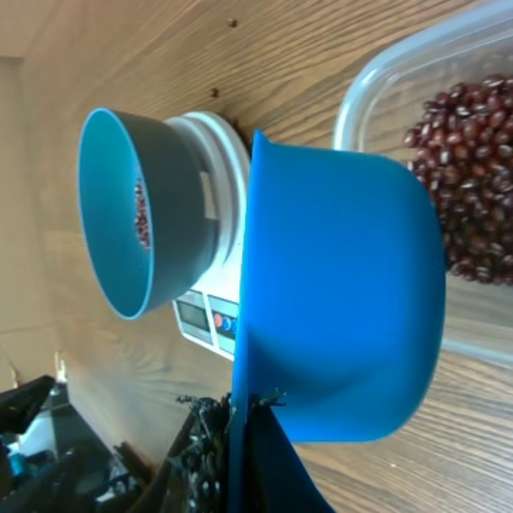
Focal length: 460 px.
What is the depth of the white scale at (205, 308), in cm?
41.8
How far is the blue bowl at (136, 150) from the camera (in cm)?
32.4
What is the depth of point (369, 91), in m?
0.184
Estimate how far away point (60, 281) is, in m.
1.010
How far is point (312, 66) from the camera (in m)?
0.301
